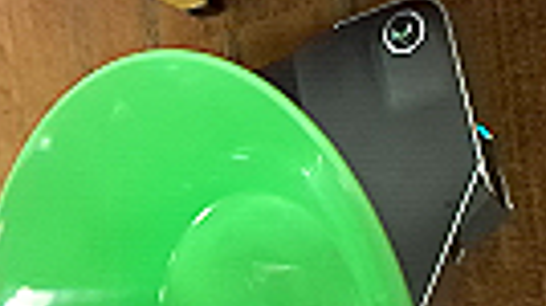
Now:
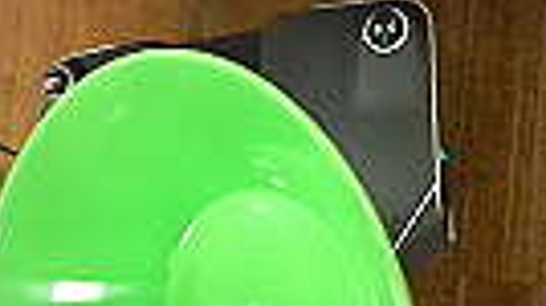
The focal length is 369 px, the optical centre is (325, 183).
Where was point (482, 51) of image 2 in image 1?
[521, 47]
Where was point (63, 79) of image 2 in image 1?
hidden
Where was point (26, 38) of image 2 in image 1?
hidden
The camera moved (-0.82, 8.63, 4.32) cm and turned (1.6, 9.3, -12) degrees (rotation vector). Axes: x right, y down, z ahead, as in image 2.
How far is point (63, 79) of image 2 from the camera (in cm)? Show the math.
In image 1: hidden, so can't triangulate
Depth by eye ≈ 60.2 cm
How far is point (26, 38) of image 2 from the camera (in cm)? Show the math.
In image 1: hidden, so can't triangulate
Depth by eye ≈ 103.8 cm
